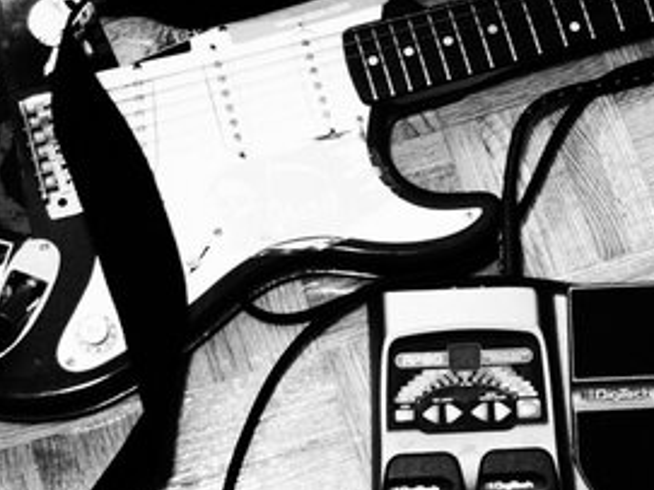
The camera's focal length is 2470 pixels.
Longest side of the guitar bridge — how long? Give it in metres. 0.08 meters.
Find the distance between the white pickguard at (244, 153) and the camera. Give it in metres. 1.53 meters.
